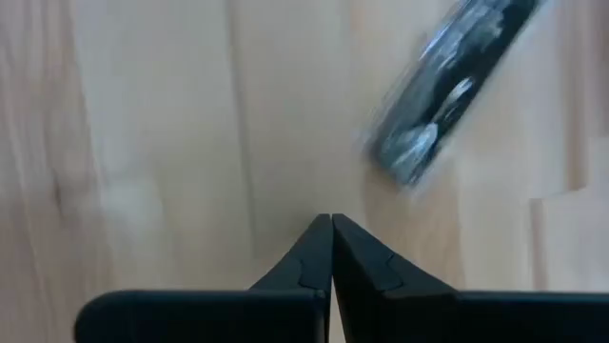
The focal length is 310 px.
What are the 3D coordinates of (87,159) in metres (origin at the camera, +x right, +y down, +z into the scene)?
(-0.063, -0.004, 0.088)

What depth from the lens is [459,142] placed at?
0.435 ft

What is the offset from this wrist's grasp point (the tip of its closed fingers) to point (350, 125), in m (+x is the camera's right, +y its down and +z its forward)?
(0.006, -0.037, 0.006)

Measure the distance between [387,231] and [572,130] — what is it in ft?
0.394

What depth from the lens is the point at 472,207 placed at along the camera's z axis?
0.136 metres

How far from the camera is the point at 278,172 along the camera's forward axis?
106 mm

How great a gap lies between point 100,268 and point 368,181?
0.304 feet

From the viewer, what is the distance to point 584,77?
0.523ft

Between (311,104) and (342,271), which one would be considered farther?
(311,104)

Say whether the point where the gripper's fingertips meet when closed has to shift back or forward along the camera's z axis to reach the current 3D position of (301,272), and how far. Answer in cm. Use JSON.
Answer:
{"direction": "back", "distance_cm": 4.6}

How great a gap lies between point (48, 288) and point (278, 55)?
0.321 feet

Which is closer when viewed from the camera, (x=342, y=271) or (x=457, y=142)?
(x=342, y=271)

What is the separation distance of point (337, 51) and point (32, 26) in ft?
0.296

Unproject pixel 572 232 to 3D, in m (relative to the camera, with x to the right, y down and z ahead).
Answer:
(0.140, 0.031, 0.160)

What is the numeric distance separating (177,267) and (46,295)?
35 mm

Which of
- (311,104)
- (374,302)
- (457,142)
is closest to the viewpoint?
(374,302)

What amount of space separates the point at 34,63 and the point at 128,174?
0.038 m

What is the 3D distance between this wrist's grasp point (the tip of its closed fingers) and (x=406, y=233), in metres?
0.035

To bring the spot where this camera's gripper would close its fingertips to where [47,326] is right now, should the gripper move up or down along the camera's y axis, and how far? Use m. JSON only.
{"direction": "down", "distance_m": 0.024}

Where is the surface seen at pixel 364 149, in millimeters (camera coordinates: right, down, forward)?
(22, -10, 117)

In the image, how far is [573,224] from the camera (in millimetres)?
160

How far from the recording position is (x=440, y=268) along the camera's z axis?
0.132 metres

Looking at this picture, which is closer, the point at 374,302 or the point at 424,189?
the point at 374,302

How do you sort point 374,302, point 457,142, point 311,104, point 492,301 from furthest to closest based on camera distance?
1. point 457,142
2. point 311,104
3. point 374,302
4. point 492,301

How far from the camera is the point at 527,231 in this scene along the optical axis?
0.489ft

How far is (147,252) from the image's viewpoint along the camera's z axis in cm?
9.4

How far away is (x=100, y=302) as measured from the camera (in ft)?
0.111
